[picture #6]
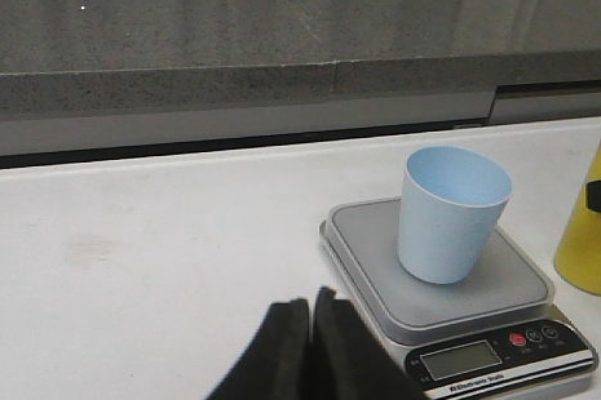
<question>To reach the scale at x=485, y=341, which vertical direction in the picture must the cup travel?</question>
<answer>Down</answer>
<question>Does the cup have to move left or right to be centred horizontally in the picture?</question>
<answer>Left</answer>
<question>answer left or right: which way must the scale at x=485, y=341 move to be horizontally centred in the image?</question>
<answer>Left</answer>
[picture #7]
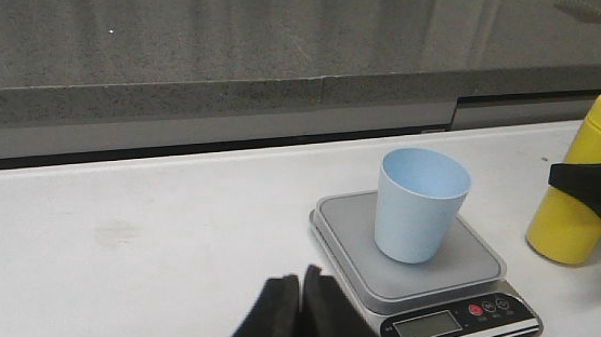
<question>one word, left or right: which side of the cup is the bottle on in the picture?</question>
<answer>Right</answer>
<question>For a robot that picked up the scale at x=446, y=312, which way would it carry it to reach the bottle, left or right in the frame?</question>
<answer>Right</answer>
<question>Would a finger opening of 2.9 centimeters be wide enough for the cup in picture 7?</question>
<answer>Nope</answer>
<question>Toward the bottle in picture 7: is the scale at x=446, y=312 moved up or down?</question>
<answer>Up</answer>
